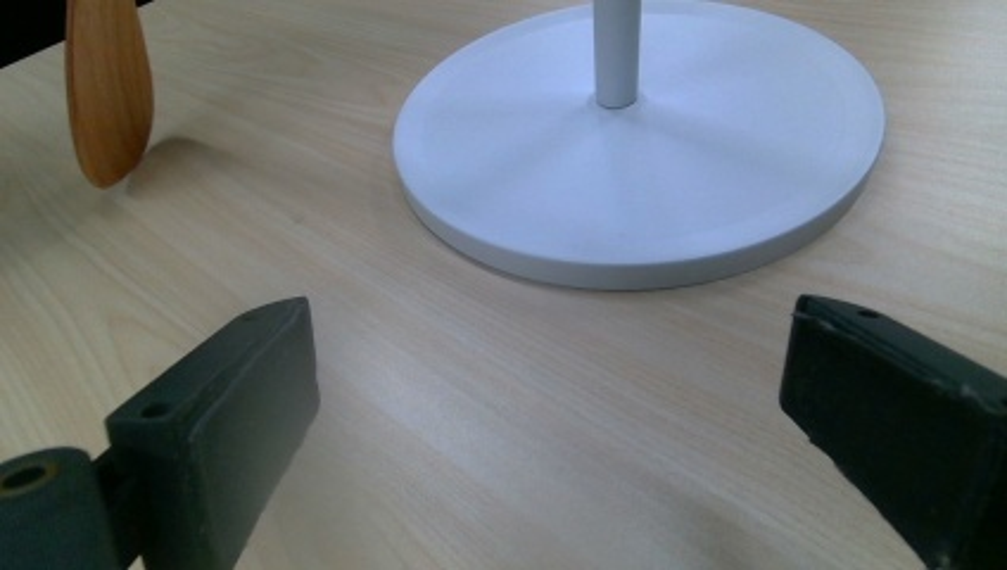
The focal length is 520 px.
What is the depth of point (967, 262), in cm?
16.2
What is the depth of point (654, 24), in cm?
27.5
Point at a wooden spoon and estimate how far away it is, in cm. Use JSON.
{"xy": [110, 86], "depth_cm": 23.2}
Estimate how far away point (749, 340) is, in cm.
15.6
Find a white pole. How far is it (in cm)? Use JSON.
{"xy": [616, 72], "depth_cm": 21.7}
